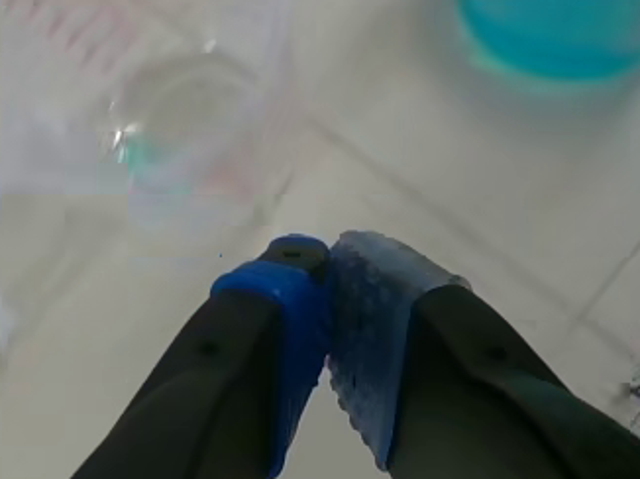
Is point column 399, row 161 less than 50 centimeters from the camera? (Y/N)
Y
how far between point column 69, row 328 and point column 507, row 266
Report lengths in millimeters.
146 millimeters
